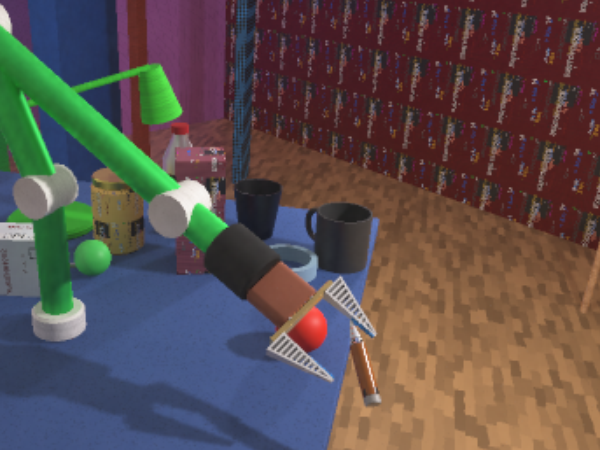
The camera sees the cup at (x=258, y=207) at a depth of 1.139 m.
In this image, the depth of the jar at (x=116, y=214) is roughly 1.049 m.
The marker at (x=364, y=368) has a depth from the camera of 0.697 m.
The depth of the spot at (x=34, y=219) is 0.789 m.
